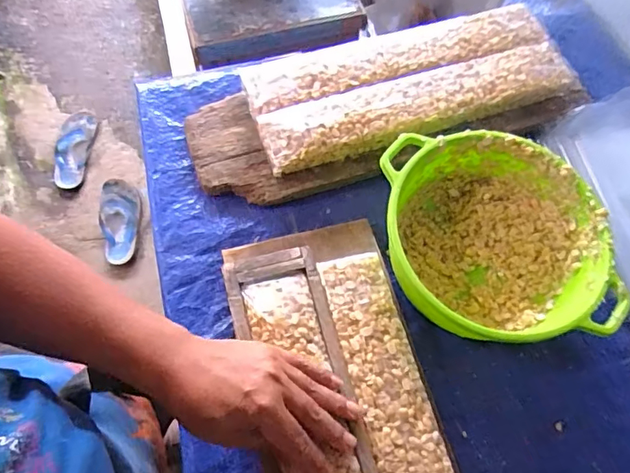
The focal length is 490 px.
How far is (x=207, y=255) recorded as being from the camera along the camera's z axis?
0.52m

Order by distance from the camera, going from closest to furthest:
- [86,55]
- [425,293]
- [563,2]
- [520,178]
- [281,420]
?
1. [281,420]
2. [425,293]
3. [520,178]
4. [563,2]
5. [86,55]

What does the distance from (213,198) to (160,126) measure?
0.390 ft

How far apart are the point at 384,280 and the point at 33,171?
140.6 centimetres

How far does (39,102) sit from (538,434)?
1.71 m

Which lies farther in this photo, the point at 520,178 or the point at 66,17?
the point at 66,17

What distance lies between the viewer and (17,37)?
1.74 m

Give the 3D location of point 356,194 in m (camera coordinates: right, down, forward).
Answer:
(0.047, -0.047, 0.546)

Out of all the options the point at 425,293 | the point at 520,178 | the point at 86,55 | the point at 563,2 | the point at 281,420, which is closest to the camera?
the point at 281,420

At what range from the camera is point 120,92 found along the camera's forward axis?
5.398ft

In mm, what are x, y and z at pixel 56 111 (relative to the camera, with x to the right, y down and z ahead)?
(-839, -404, 1587)

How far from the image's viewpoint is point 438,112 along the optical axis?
0.54 m

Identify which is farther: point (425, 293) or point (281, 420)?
point (425, 293)

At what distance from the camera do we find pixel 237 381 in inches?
14.28

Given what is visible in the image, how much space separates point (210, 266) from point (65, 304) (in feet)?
0.57

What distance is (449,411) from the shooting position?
1.553ft

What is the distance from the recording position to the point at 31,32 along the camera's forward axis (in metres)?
1.77

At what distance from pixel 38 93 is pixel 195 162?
1402 mm

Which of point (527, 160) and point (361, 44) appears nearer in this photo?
point (527, 160)

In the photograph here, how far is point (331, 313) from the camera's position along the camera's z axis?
0.45m

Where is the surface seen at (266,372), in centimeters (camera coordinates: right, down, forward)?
(-3.6, 10.3, 37.1)

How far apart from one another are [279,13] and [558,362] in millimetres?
690

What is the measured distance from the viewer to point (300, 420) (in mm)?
372
